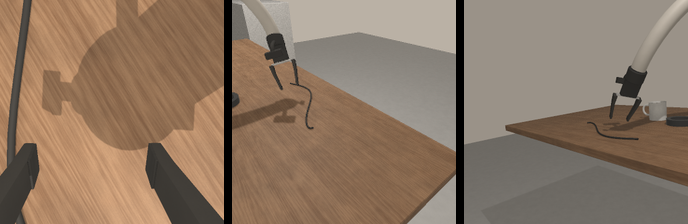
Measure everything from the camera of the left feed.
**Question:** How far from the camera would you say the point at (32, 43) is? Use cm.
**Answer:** Roughly 19.3 cm.

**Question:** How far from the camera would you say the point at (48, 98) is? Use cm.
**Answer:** Roughly 18.8 cm.

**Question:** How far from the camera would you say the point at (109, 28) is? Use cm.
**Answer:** Roughly 18.2 cm.

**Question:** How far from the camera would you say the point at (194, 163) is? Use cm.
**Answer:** Roughly 16.8 cm.

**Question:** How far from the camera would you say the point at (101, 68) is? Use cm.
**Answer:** Roughly 18.2 cm.

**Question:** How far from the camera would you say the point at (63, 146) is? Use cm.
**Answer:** Roughly 18.3 cm.

